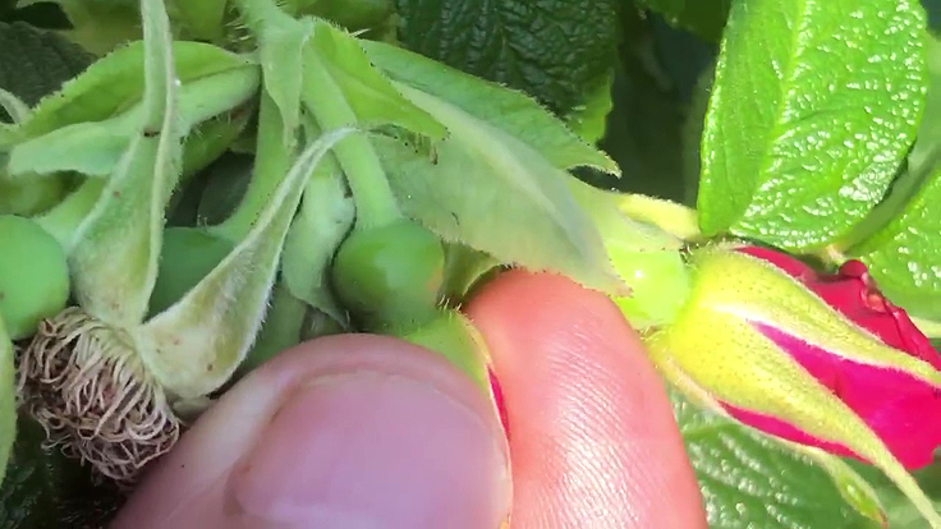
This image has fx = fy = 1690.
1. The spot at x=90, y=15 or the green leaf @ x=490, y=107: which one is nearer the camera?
The green leaf @ x=490, y=107.
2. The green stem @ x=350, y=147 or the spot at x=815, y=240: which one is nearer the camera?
The green stem @ x=350, y=147.
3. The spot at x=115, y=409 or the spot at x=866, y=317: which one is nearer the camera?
The spot at x=115, y=409.
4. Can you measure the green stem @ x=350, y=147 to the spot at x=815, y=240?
About 0.06 m.
